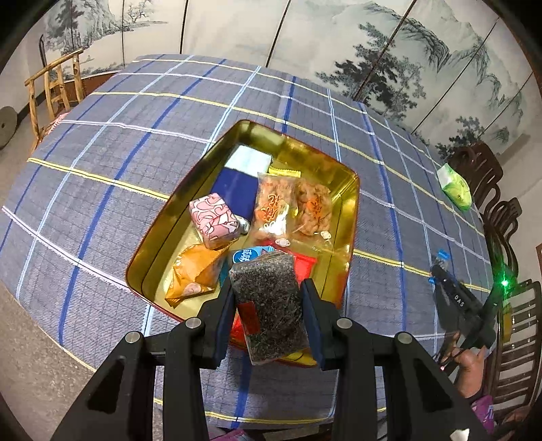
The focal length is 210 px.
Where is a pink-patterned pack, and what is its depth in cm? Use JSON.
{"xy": [215, 221], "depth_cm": 17.6}
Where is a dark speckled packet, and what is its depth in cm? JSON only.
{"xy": [268, 302], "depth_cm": 10.3}
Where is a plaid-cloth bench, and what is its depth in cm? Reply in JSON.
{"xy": [102, 163], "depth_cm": 21.3}
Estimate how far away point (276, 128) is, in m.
0.328
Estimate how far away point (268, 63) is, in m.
0.820
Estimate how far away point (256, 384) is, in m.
0.161
